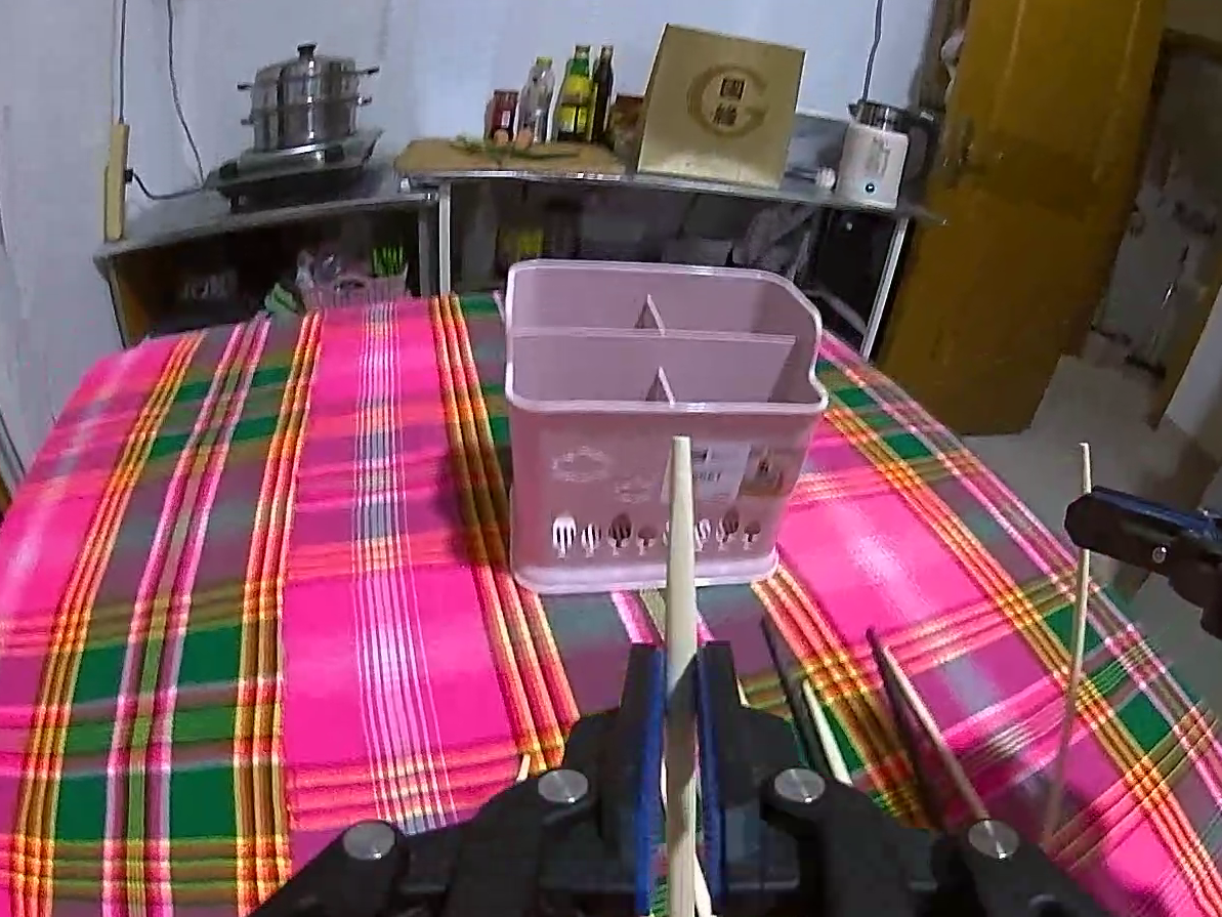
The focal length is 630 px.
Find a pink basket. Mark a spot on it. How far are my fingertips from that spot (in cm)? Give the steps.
Where the fingertips would meet: pixel (674, 662), depth ≈ 13.1 cm
Pink basket: pixel (584, 420), depth ≈ 26.0 cm
Forward = object depth - fingertip depth = 26.0 - 13.1 = 12.9 cm
Right of the fingertips ≈ -3.8 cm
Down from the fingertips ≈ -6.7 cm
Straight-line distance = √(forward² + right² + down²) = √(12.9² + (-3.8)² + (-6.7)²) = 15.0 cm
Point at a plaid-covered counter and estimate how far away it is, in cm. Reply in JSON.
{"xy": [174, 615], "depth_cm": 25.4}
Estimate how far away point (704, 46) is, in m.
0.948
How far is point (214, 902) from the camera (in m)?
0.158
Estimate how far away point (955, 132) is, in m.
1.225
